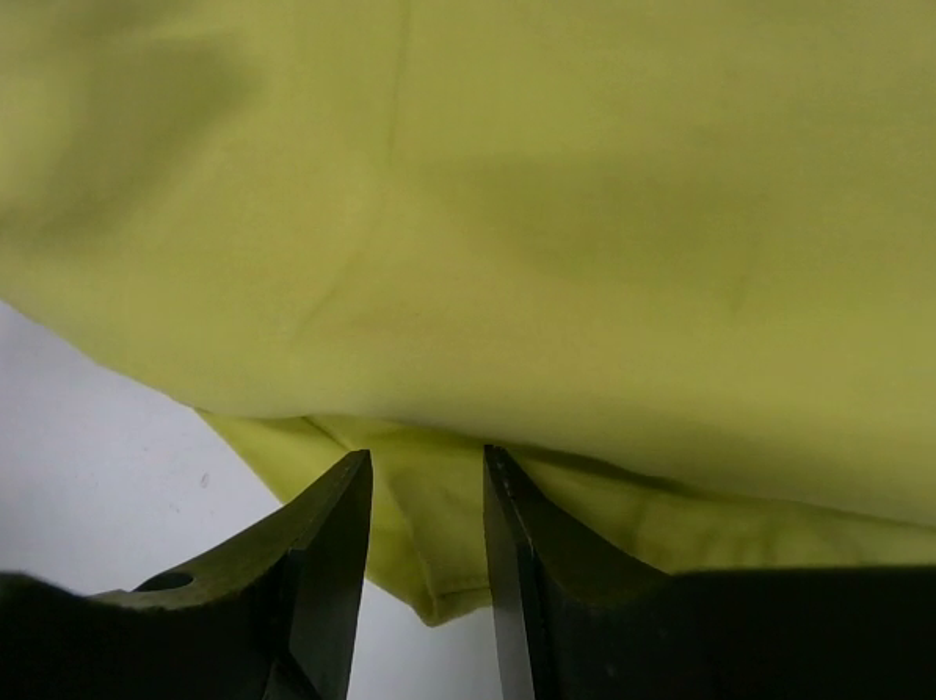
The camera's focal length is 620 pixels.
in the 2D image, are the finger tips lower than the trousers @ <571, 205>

Yes

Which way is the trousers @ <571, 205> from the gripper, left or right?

Right

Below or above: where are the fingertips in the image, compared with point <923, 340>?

Below

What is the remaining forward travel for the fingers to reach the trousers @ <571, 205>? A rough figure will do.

4 centimeters

